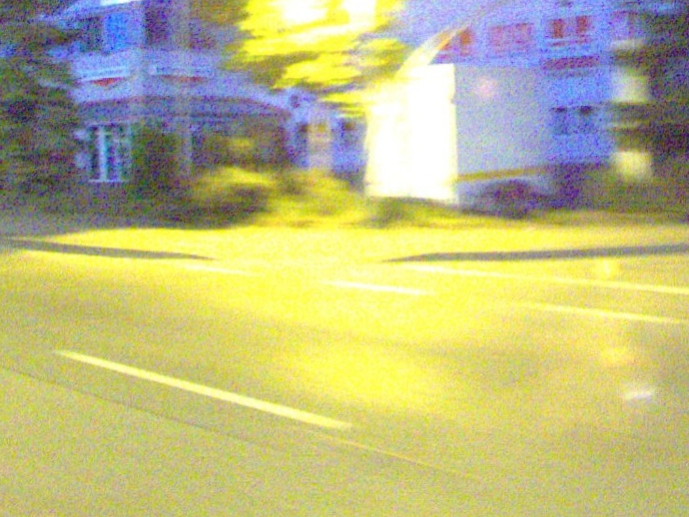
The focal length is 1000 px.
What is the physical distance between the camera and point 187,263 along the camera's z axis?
14.1 meters

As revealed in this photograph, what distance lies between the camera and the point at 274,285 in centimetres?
1144

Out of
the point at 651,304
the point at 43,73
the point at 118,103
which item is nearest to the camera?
the point at 651,304

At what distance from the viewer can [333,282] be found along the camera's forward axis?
453 inches

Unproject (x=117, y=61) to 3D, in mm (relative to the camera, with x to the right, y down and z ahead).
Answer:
(-9131, -7847, 41678)

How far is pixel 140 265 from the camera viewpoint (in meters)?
14.2

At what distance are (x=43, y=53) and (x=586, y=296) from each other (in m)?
18.1

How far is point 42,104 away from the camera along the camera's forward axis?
24103mm

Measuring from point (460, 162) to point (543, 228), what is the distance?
2.21 meters

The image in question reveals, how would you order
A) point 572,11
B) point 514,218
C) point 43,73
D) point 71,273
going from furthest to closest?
point 572,11
point 43,73
point 514,218
point 71,273

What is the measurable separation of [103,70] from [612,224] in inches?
1238

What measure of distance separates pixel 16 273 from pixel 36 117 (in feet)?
38.8

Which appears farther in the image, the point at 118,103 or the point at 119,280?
the point at 118,103

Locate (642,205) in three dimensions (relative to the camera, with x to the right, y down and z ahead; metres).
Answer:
(4.69, -0.78, 15.27)

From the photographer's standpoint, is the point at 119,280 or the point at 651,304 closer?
the point at 651,304

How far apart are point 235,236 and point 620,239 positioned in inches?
241

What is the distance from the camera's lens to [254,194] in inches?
692

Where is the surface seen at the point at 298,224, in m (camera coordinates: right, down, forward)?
(-0.71, -0.54, 16.54)

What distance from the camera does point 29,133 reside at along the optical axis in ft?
78.8

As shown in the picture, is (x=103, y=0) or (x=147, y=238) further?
(x=103, y=0)

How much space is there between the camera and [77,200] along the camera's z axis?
21959 millimetres

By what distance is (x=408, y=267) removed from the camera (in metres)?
12.6

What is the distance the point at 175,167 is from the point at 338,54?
5504 millimetres
